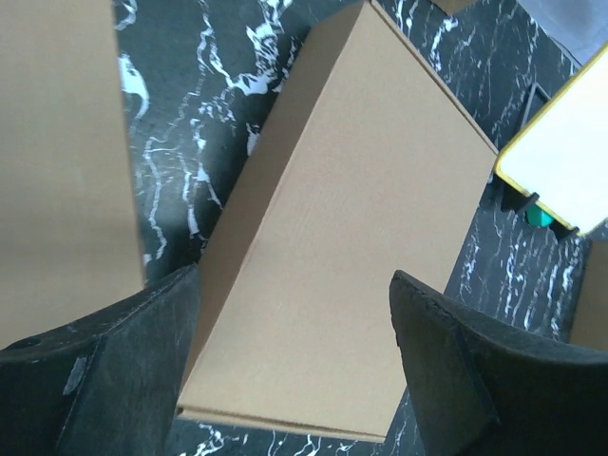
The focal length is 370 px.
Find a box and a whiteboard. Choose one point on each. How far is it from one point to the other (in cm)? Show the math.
Box: at (364, 178), depth ≈ 23.7 cm
Whiteboard: at (556, 161), depth ≈ 40.3 cm
Offset across the image ≈ 24.5 cm
Depth offset = 40.3 - 23.7 = 16.6 cm
Total distance = √(offset across the image² + depth offset²) = √(24.5² + 16.6²) = 29.6 cm
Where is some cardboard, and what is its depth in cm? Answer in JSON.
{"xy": [70, 256], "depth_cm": 17.9}
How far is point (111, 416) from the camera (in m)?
0.08
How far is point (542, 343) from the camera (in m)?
0.08
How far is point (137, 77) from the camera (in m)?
0.21
